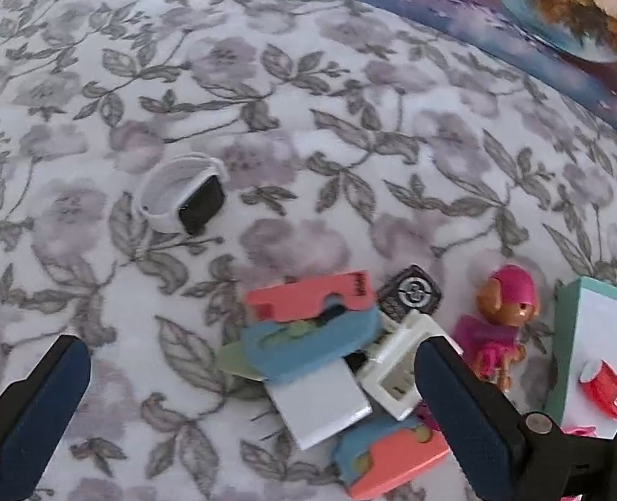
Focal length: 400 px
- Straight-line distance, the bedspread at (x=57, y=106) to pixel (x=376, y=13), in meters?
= 0.336
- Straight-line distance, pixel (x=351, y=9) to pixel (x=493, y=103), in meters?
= 0.179
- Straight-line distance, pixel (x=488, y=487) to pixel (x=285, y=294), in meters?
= 0.157
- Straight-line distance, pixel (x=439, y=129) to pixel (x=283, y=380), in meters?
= 0.237
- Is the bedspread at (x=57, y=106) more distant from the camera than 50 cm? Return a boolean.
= False
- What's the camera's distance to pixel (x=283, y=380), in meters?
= 0.184
